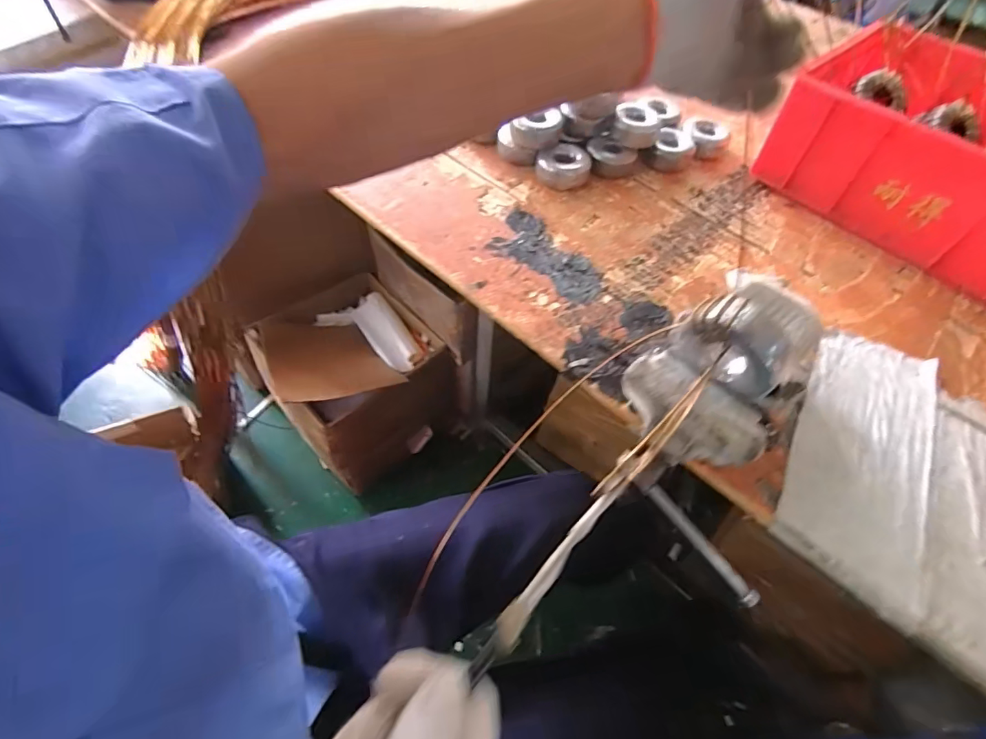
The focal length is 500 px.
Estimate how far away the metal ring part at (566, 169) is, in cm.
69.8
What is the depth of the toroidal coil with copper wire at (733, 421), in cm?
32.2
